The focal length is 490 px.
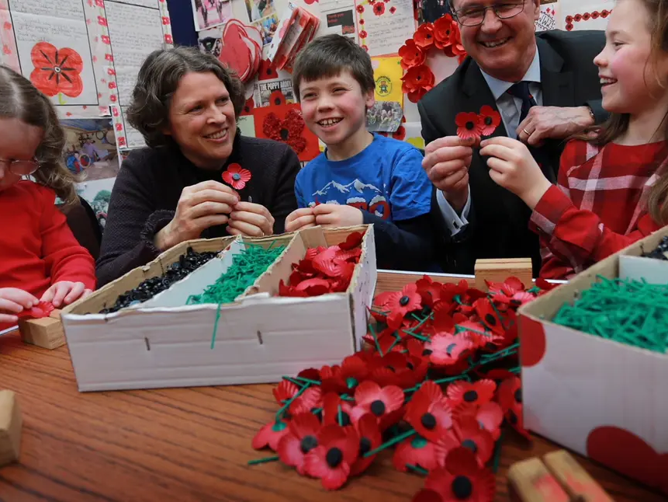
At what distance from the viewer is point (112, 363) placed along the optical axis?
0.74m

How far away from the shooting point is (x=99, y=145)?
2.47m

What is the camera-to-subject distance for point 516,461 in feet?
1.71

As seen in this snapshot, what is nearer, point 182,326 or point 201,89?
point 182,326

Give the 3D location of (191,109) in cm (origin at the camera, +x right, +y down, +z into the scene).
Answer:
(-45, -45, 156)

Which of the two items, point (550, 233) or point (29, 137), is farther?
point (29, 137)

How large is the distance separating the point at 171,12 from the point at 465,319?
114 inches

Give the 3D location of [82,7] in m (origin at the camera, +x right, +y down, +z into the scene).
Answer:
(-1.22, -1.18, 2.40)

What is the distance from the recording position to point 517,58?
4.86 ft

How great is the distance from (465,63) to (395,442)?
148 centimetres

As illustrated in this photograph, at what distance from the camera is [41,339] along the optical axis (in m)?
0.96

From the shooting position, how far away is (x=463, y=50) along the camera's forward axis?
6.99 feet

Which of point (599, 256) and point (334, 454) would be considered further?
point (599, 256)

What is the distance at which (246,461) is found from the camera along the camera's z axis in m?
0.56

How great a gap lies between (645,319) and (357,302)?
0.35 m

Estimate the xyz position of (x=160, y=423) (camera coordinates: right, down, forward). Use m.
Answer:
(-0.23, 0.23, 0.65)

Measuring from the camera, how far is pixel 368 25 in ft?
7.83

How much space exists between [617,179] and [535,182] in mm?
250

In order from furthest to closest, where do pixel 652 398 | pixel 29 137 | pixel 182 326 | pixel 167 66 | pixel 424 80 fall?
pixel 424 80 → pixel 167 66 → pixel 29 137 → pixel 182 326 → pixel 652 398

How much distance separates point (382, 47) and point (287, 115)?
64 centimetres

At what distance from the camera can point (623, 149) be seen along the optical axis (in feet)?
3.76

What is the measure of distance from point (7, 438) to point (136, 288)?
328 millimetres

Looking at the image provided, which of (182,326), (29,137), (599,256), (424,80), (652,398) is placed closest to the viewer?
(652,398)
